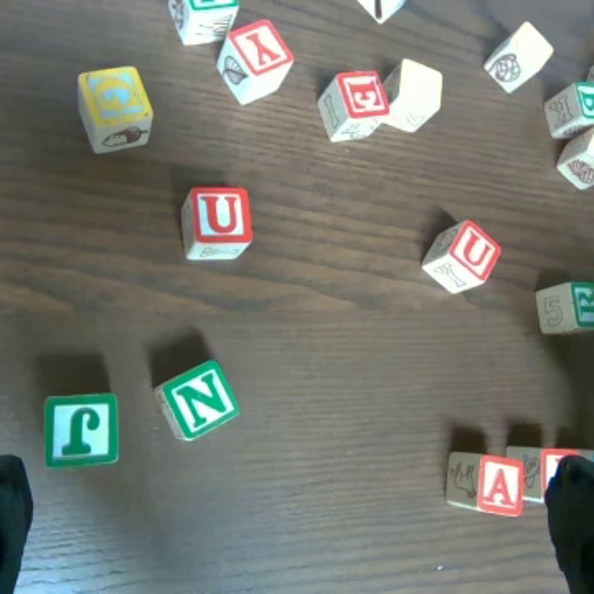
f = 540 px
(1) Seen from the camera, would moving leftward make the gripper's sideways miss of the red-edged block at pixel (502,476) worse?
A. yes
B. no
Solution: A. yes
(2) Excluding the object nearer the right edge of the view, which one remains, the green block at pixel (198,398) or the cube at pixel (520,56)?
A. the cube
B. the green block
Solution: B. the green block
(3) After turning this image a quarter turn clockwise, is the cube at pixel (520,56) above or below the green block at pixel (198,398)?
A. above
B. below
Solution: B. below
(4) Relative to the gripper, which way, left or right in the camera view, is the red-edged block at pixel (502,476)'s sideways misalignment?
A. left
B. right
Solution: B. right
